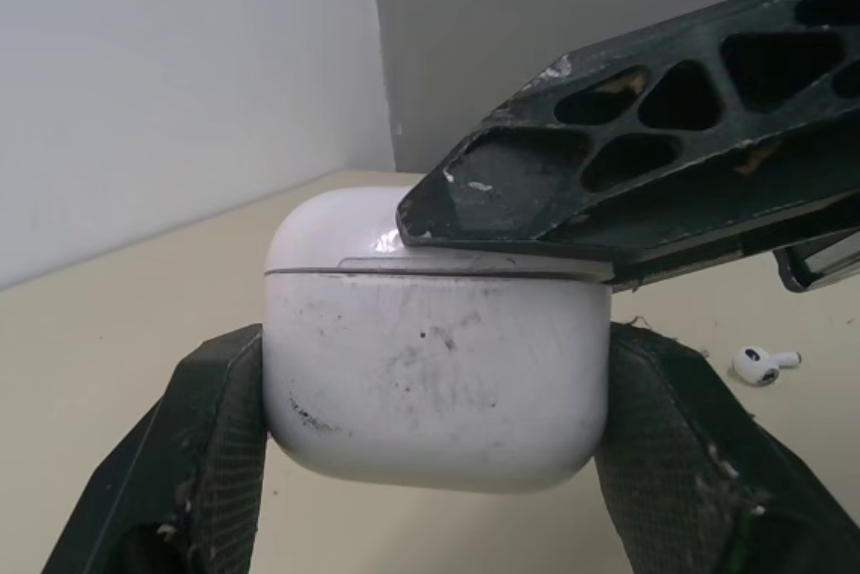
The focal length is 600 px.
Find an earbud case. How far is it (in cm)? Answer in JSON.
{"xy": [423, 351], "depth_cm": 7.8}
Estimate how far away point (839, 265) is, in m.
0.100
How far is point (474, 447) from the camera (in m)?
0.076
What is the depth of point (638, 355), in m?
0.079
